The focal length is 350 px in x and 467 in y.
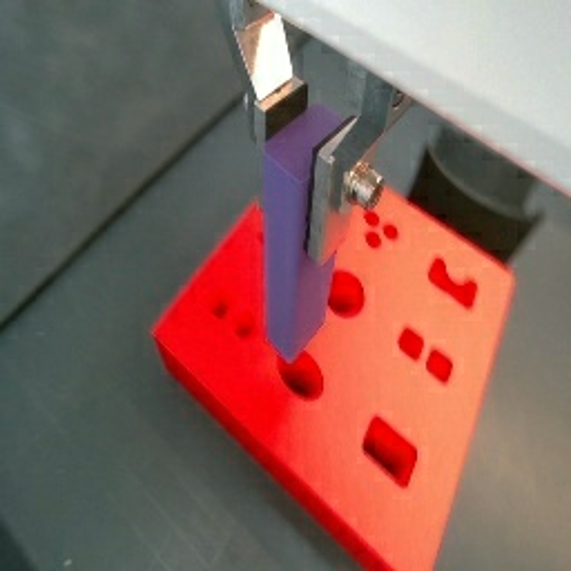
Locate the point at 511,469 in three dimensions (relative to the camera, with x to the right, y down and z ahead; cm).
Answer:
(19.5, 11.4, 29.0)

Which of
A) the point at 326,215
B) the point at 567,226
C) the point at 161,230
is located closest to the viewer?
the point at 326,215

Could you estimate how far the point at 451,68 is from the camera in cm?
6.3

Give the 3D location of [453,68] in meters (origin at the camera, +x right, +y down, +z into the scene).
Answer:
(0.032, -0.030, 0.063)

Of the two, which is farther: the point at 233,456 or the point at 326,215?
the point at 233,456

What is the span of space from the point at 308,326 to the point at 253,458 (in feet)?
0.44

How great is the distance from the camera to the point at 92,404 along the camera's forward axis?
29.3 cm

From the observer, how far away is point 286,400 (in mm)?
254

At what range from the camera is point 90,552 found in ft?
0.81

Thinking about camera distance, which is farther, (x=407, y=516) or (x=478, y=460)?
(x=478, y=460)

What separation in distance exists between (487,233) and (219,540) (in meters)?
0.33

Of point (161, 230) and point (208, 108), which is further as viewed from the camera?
point (208, 108)

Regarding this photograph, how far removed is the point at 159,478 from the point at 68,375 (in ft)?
0.36

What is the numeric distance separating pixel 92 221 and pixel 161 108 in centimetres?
12.9

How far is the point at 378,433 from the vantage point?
263 millimetres

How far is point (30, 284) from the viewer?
0.33m

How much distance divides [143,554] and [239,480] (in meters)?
0.08

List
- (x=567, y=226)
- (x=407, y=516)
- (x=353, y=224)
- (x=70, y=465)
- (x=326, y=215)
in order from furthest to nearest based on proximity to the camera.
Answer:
1. (x=567, y=226)
2. (x=353, y=224)
3. (x=70, y=465)
4. (x=407, y=516)
5. (x=326, y=215)

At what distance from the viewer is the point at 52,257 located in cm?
33.8

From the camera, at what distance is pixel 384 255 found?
0.32m

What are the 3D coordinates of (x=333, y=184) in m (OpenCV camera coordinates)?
(0.017, -0.025, 0.110)

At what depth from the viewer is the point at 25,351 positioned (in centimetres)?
31.0
